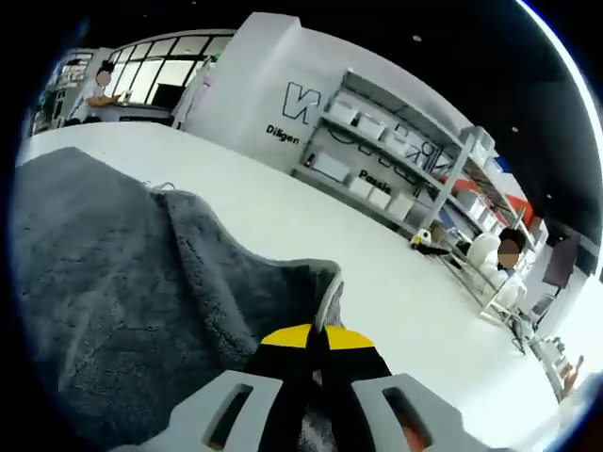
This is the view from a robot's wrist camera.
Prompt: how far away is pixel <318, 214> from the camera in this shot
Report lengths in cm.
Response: 48.8 cm or so.

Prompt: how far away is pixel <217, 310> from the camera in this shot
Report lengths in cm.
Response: 10.6 cm or so.

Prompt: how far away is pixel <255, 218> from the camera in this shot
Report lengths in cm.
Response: 30.1 cm or so.

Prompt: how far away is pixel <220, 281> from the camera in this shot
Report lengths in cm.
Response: 13.2 cm or so.

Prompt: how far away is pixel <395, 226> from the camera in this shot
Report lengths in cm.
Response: 251.9 cm or so.

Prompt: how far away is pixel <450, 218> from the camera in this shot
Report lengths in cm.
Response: 241.5 cm or so.

